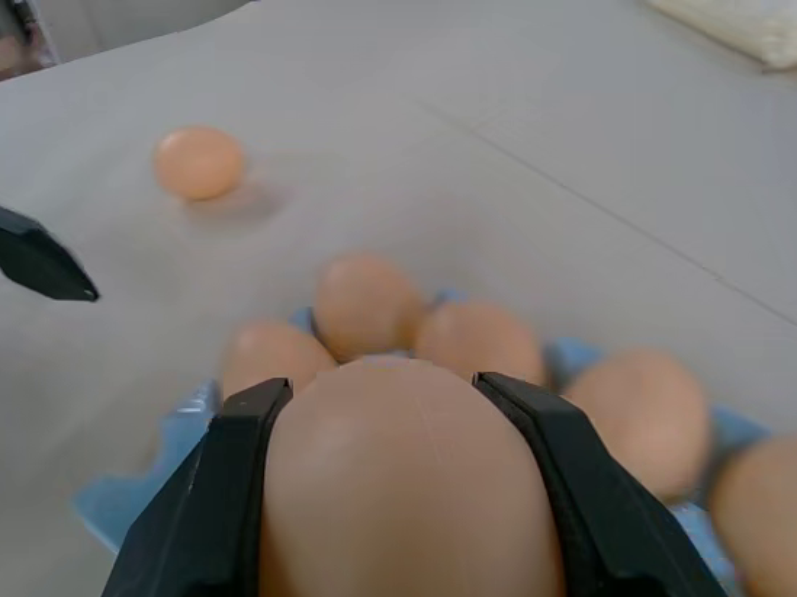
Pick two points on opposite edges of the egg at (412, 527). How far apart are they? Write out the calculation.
Physical size ≈ 3.3 cm
Opposite edges: (262, 527), (553, 527)
Size in the image = 553 - 262 = 291 px
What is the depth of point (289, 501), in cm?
6.5
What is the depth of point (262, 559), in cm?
6.3
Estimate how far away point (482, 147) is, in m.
0.367
